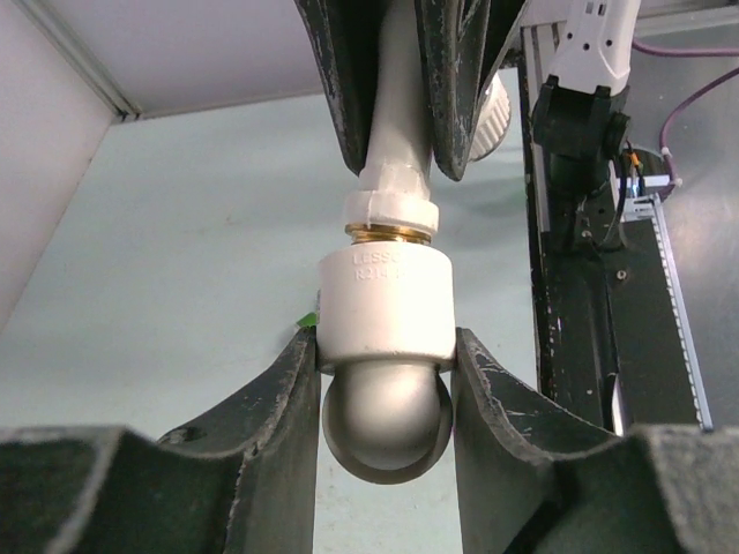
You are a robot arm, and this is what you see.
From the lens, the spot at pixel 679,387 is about 42.5 centimetres away.
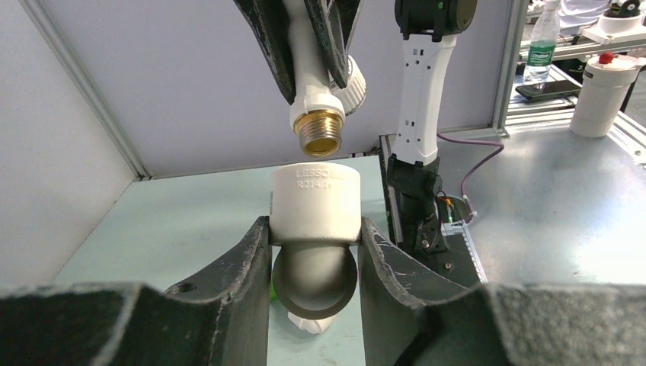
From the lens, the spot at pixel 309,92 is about 15.5 centimetres away.
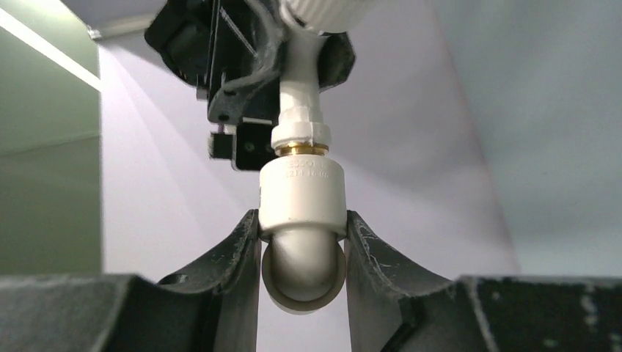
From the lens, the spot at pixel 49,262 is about 149.7 centimetres away.
